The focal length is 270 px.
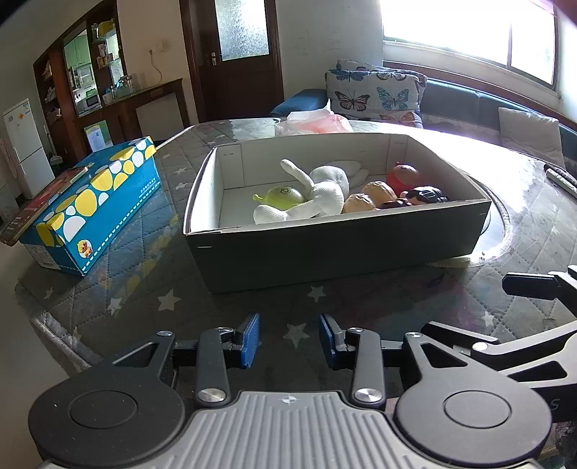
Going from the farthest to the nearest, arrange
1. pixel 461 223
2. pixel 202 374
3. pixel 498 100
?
pixel 498 100 > pixel 461 223 > pixel 202 374

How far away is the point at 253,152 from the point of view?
0.35 metres

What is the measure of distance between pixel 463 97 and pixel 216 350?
213.8 centimetres

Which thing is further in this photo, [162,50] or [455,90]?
[162,50]

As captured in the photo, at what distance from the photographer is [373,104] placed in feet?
4.70

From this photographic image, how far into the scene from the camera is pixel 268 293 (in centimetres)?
24.0

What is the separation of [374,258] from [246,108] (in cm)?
245.3

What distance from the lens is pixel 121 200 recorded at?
1.088 feet

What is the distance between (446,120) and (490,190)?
5.346 feet

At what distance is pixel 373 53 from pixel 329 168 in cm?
191.7

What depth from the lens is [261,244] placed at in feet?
0.66

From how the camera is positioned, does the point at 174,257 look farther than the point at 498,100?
No

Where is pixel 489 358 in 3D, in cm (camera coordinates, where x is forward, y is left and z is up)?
(8.8, -8.7, -4.6)

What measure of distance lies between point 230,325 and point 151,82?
280.6 cm

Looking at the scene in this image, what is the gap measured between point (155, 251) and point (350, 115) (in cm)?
156.7

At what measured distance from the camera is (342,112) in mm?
1514

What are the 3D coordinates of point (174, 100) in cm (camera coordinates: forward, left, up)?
(209.5, 111.6, 145.6)

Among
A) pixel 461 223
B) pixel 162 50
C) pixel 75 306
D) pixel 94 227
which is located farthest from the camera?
pixel 162 50

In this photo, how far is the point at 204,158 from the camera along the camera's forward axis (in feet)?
1.65

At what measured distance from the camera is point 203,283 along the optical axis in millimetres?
256

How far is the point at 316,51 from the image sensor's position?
1.60 metres

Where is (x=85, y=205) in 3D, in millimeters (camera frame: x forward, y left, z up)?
(266, 261, 60)

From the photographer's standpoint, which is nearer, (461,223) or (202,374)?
(202,374)
